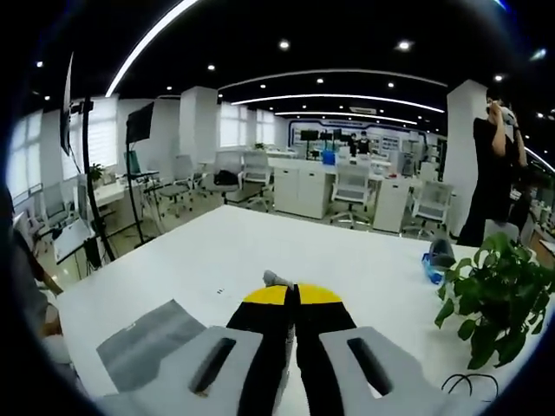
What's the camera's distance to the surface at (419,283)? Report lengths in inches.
Roughly 18.8in.
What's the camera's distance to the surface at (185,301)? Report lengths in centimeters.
Roughly 42.3cm.
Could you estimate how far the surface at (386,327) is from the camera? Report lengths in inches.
Roughly 13.7in.
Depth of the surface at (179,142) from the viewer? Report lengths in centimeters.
Roughly 426.7cm.
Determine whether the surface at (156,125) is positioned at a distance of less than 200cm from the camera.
No.
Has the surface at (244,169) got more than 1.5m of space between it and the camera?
Yes.
